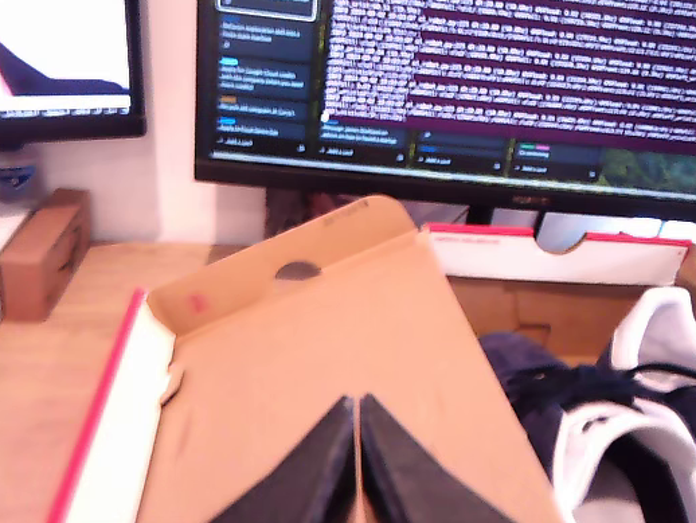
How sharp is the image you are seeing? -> Somewhat blurry, with bright highlights.
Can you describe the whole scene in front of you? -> A gripper points toward an open box on a wooden desk, with dark and white shoes at the right. Behind it are two monitors, the larger one showing lines of text on a dark background. A small brown box sits on the left side of the desk.
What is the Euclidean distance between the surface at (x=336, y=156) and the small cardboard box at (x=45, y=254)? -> 23.5 cm
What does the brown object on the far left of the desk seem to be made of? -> It seems to be made of cardboard.
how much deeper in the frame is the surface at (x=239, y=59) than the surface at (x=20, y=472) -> 10.1 cm
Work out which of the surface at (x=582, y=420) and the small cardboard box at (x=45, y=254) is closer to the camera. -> the surface at (x=582, y=420)
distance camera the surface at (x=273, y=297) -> 45.8 cm
